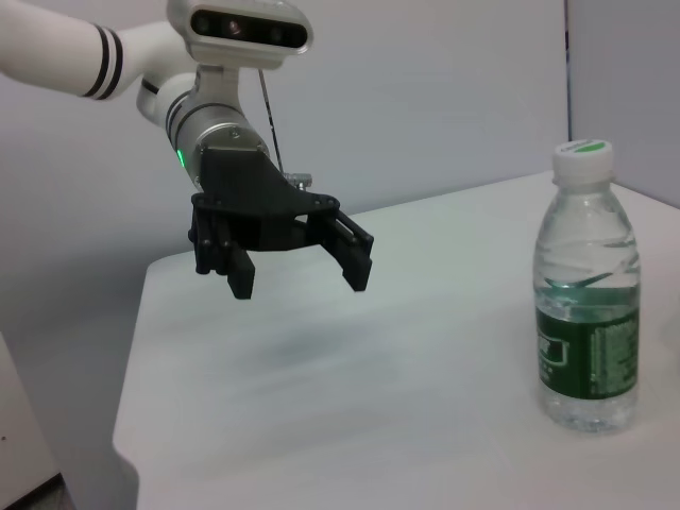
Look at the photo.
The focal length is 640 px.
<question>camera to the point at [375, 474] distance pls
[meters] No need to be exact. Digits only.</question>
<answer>0.40</answer>
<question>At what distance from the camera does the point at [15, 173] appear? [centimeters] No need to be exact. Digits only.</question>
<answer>79</answer>
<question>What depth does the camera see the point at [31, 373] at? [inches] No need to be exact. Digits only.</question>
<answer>35</answer>
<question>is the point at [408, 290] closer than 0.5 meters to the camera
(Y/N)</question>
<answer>N</answer>
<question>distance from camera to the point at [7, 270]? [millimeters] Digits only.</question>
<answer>825</answer>
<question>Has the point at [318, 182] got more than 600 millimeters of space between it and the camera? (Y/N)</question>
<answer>Y</answer>
